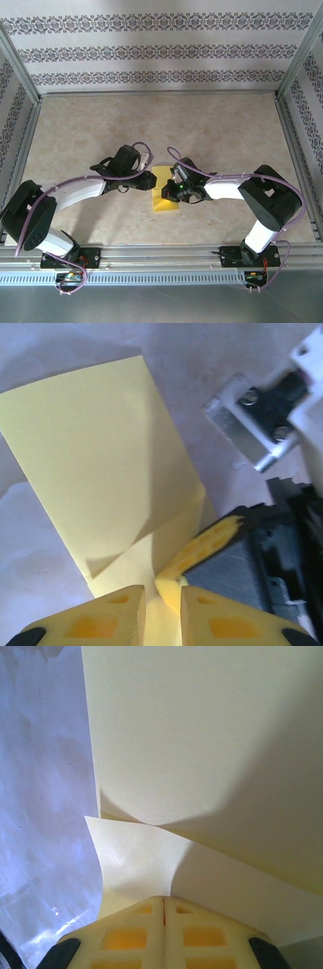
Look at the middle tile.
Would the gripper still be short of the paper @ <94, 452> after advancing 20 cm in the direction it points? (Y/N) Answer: N
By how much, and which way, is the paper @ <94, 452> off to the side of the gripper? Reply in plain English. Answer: To line the gripper up with the paper @ <94, 452>, it needs to move 3.9 cm to the left.
